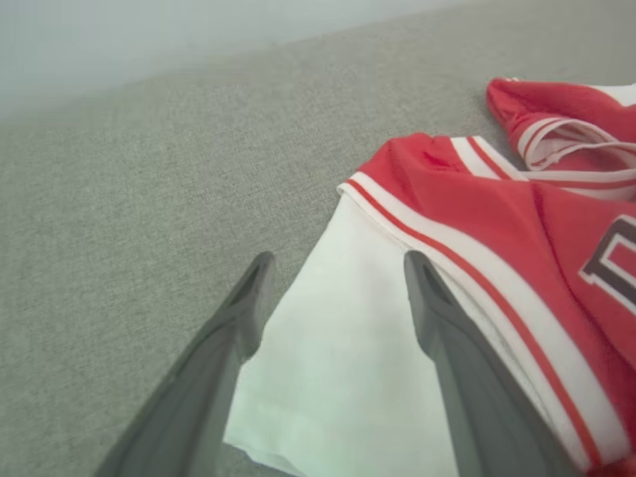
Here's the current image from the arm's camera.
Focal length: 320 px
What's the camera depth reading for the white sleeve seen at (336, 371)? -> 12.4 cm
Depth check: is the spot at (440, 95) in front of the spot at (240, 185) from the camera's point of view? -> no
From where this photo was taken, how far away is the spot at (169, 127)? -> 20.8 cm
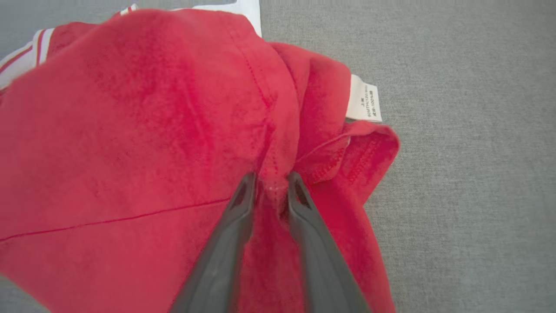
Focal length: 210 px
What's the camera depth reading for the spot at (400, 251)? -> 11.6 cm
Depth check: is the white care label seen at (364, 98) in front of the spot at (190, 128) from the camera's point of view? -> no
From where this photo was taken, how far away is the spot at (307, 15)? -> 18.5 cm
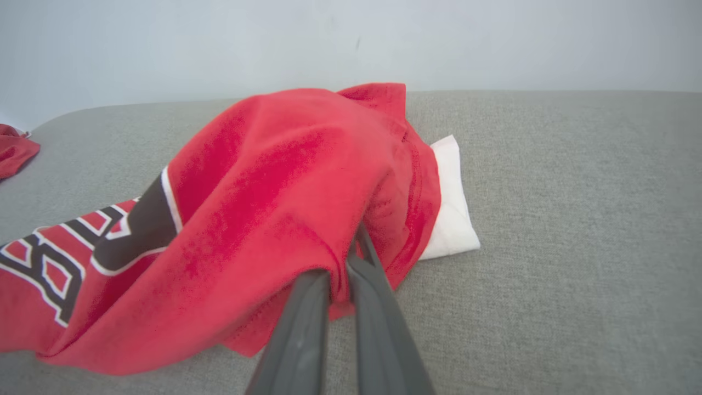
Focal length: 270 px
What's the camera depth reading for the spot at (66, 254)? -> 13.6 cm
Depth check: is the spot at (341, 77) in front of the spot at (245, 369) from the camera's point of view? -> no
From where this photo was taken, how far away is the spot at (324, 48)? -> 41.2 cm
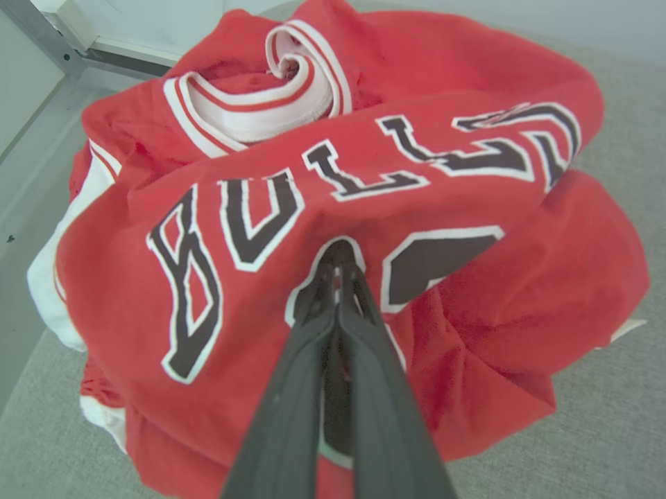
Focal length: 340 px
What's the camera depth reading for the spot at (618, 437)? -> 14.6 cm
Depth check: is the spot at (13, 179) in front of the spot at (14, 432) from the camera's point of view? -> no
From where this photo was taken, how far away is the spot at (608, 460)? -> 14.3 cm
